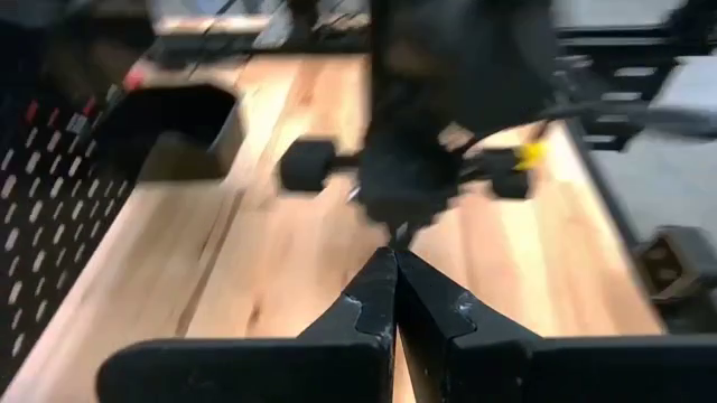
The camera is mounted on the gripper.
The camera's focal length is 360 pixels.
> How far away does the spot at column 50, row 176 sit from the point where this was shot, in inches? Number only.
10.3
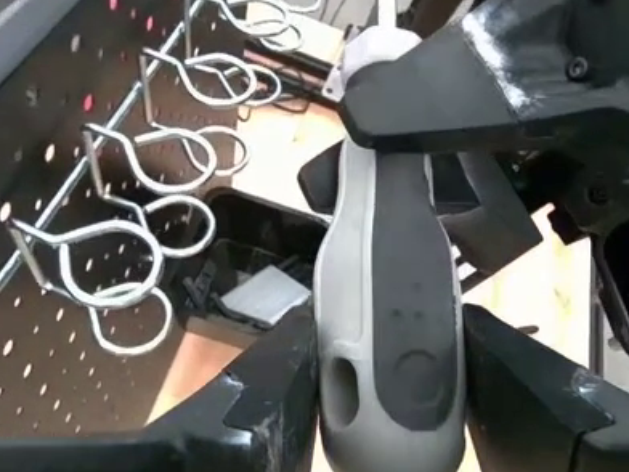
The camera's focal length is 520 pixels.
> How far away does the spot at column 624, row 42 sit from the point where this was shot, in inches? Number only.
4.8
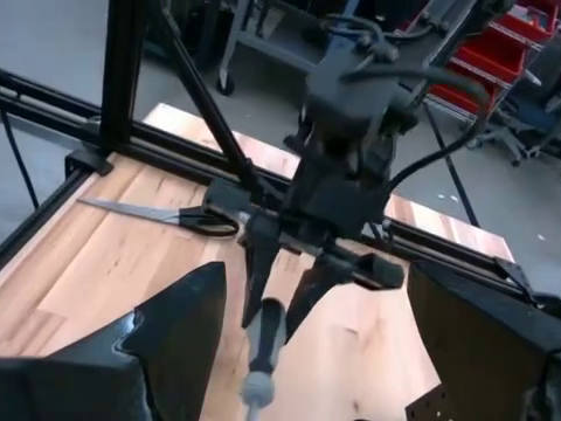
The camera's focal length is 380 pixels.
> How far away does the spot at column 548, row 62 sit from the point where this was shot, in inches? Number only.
121.6
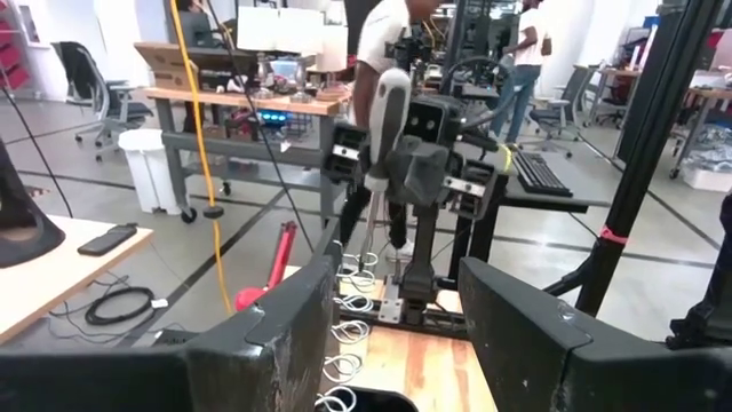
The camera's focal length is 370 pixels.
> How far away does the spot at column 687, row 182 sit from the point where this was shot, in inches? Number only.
180.0
